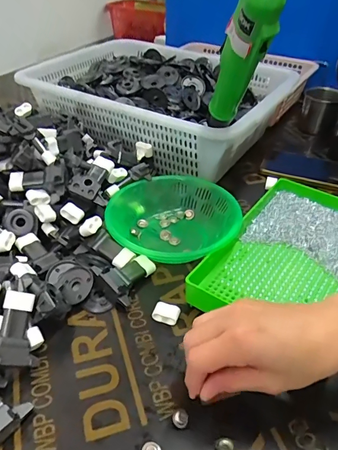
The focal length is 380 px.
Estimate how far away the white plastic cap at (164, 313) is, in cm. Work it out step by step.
Endpoints: (153, 310), (178, 317)
Physical span ≈ 2.7 cm
Apparent span = √((178 - 153)² + (317 - 310)²) = 26 px
Distance = focal length × physical span / apparent span = 380 × 2.7 / 26 = 39.5 cm
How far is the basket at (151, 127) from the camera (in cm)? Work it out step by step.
Endpoints: (14, 74), (273, 121)
Physical span ≈ 45.0 cm
Apparent span = √((273 - 14)² + (121 - 74)²) = 263 px
Distance = focal length × physical span / apparent span = 380 × 45.0 / 263 = 65.0 cm
